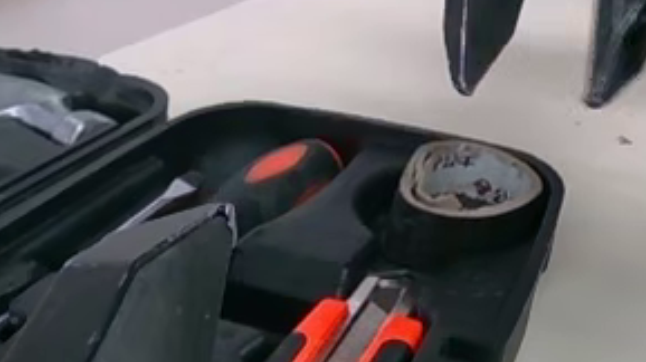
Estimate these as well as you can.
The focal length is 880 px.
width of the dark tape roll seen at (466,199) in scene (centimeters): 4.2
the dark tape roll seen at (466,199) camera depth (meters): 0.261
